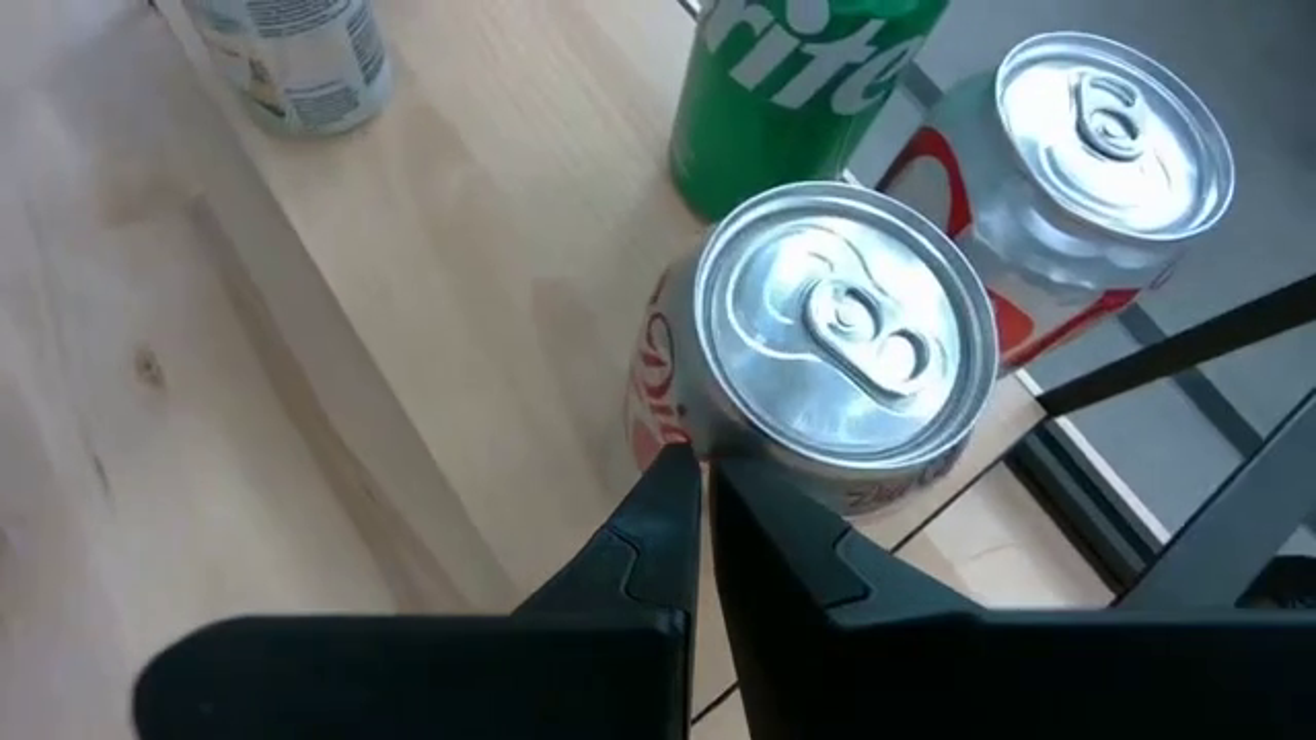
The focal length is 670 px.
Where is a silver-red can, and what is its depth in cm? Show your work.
Position in the image: (1066, 163)
Opposite edges: (989, 72), (1142, 289)
Size in the image = sqrt((1142 - 989)^2 + (289 - 72)^2) = 266 px
Physical size: about 5.5 cm
Distance = focal length * physical size / size in the image = 670 * 5.5 / 266 = 13.9 cm
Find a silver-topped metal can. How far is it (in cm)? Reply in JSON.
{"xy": [815, 360], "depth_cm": 11.0}
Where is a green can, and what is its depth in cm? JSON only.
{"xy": [796, 60], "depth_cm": 17.8}
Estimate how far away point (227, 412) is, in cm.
25.6
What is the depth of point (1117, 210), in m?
0.13
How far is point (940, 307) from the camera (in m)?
0.12
